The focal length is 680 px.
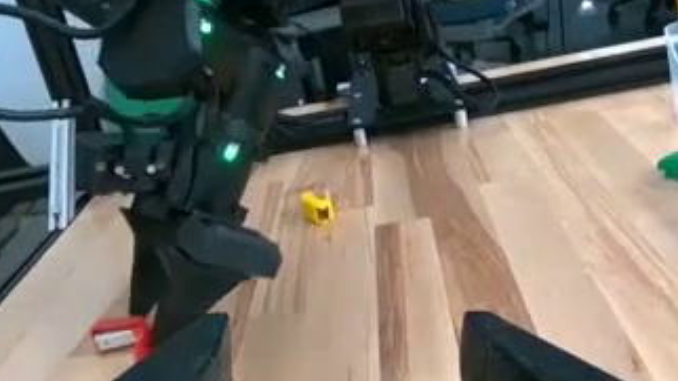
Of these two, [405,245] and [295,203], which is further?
[295,203]

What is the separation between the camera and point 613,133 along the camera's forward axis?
625 millimetres

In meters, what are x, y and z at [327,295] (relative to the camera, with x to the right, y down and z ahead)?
(-0.008, 0.072, 0.463)

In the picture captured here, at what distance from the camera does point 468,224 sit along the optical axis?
0.520 metres

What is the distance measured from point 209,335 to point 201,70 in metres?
0.283

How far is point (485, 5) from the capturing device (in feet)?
11.653

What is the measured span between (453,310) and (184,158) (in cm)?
18.5

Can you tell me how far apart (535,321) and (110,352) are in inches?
10.70

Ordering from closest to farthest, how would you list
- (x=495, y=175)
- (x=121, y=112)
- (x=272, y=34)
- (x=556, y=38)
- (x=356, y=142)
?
(x=121, y=112), (x=272, y=34), (x=495, y=175), (x=356, y=142), (x=556, y=38)

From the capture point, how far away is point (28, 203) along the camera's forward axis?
0.798 meters

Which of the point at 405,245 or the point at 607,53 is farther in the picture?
the point at 607,53

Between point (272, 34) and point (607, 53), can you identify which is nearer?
point (272, 34)

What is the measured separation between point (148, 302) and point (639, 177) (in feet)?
1.230

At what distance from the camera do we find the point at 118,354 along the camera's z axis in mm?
440

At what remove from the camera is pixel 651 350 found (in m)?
0.353

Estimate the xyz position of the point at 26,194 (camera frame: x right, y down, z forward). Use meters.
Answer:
(-0.375, 0.005, 0.794)

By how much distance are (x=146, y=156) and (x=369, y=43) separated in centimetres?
38.4

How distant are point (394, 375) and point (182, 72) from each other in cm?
19.8

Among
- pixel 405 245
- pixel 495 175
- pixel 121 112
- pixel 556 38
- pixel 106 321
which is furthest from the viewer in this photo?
pixel 556 38

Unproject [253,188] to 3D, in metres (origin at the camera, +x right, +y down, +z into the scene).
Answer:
(-0.086, -0.002, 0.682)

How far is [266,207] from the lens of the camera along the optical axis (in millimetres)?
628

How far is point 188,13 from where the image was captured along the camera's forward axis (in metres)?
0.362

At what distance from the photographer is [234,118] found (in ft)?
1.293
